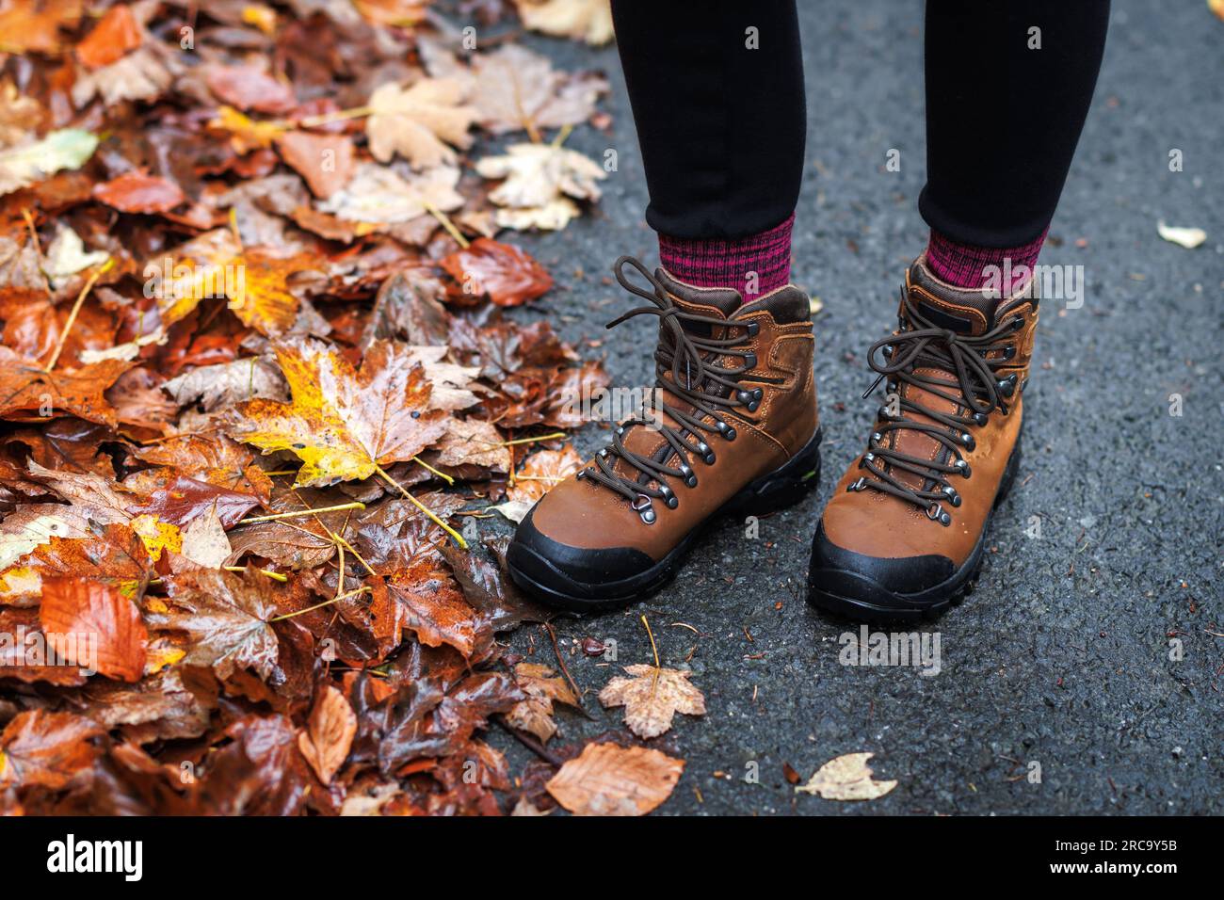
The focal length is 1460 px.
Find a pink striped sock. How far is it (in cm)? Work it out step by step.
Position in the image: (732, 261)
Edge pixels: (660, 261), (790, 260)
Span in the image = √((790 - 660)² + (261 - 260)²) = 130 px
True span ≈ 8.2 cm
Depth = focal length × true span / span in the image = 1460 × 8.2 / 130 = 92.1 cm
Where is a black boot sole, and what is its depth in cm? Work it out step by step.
Position in the image: (668, 566)
Edge pixels: (546, 602), (818, 471)
Span in the image = √((818 - 546)² + (602 - 471)²) = 302 px
True span ≈ 20.0 cm
Depth = focal length × true span / span in the image = 1460 × 20.0 / 302 = 96.7 cm
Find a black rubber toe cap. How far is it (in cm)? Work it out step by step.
Position in the image: (574, 570)
Edge pixels: (506, 556), (647, 578)
Span in the image = √((647 - 506)² + (578 - 556)²) = 143 px
True span ≈ 9.0 cm
Depth = focal length × true span / span in the image = 1460 × 9.0 / 143 = 91.9 cm
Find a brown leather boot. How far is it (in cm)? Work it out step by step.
Position in the image: (928, 453)
Edge pixels: (872, 618), (984, 294)
Span in the image = √((984 - 872)² + (618 - 294)²) = 343 px
True span ≈ 21.9 cm
Depth = focal length × true span / span in the image = 1460 × 21.9 / 343 = 93.2 cm
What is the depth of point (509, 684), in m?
0.878
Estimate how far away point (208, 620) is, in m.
0.863
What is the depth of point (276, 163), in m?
1.348
